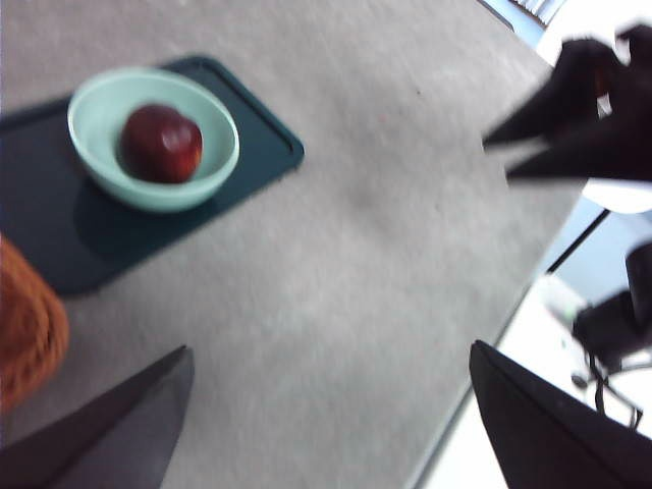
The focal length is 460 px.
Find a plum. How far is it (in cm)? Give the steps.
Pixel: (162, 143)
Endpoints: (120, 144), (202, 144)
Span in the image = 202 - 120 = 82 px
Actual span: about 6.1 cm
Depth = focal length * actual span / span in the image = 460 * 6.1 / 82 = 34.2 cm
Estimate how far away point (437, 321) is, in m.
0.43
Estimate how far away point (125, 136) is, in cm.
35.9
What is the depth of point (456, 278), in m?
0.47
